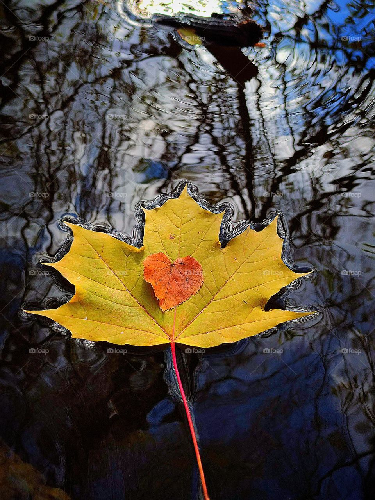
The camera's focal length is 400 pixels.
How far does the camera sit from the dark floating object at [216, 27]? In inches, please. around 11.9 in
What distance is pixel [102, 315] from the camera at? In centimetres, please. around 20.9 cm
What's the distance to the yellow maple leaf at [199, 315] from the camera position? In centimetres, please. around 21.4 cm
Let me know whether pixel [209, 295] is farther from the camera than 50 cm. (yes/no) no
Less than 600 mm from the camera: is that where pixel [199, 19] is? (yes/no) yes
